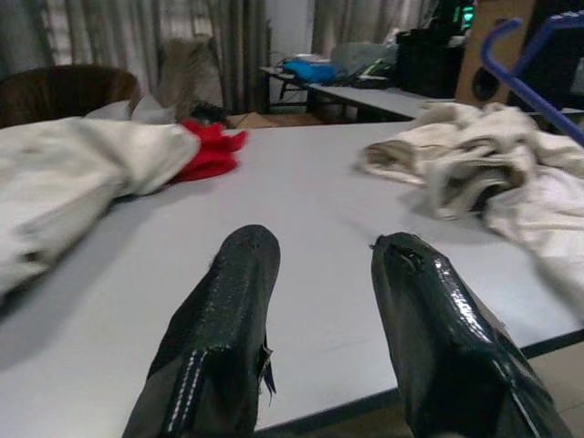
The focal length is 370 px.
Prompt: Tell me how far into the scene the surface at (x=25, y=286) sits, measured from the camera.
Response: 29.1cm

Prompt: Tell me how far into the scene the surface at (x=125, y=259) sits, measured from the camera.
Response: 33.8cm

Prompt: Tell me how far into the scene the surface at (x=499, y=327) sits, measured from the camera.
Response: 6.4cm

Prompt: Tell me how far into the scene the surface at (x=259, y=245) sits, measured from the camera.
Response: 8.8cm

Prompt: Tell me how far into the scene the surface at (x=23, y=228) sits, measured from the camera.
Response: 26.1cm

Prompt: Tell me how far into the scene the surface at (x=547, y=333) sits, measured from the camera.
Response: 30.3cm

